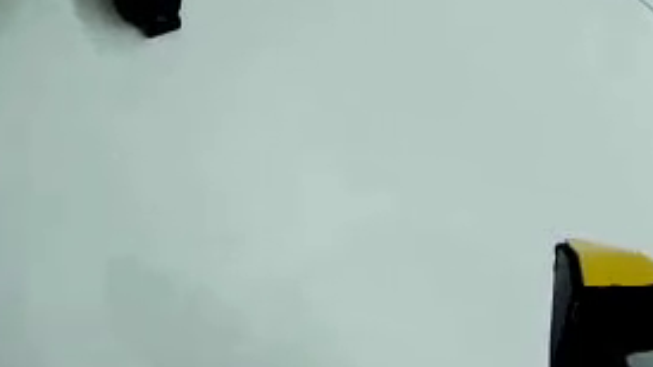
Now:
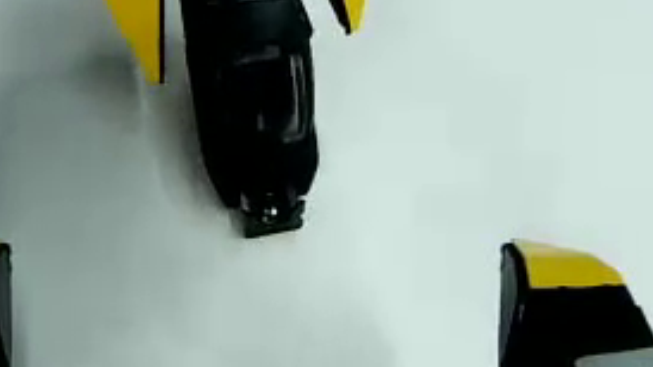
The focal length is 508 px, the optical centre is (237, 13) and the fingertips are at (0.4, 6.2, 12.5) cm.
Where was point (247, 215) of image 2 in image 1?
[145, 24]
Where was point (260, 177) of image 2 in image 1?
out of view
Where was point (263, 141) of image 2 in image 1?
out of view
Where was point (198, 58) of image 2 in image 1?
out of view
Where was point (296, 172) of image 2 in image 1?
out of view
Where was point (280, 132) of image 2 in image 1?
out of view
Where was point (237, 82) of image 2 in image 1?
out of view
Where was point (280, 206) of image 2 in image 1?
[165, 15]
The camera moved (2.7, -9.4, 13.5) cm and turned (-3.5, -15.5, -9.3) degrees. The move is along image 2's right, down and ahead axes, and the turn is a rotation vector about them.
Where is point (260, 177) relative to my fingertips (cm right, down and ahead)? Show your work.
Match in image 1: out of view, so can't triangulate
Estimated depth ≈ 17.9 cm
Right of the camera ≈ 0.8 cm
Down from the camera ≈ 6.0 cm
Offset = (right, down, depth) − fingertips = (0.8, 6.0, 17.9) − (0.4, 6.2, 12.5) = (0.4, -0.2, 5.4) cm
Between the fingers? no
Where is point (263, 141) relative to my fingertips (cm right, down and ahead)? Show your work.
Match in image 1: out of view, so can't triangulate
Estimated depth ≈ 17.2 cm
Right of the camera ≈ 0.9 cm
Down from the camera ≈ 4.5 cm
Offset = (right, down, depth) − fingertips = (0.9, 4.5, 17.2) − (0.4, 6.2, 12.5) = (0.5, -1.7, 4.7) cm
Between the fingers? no
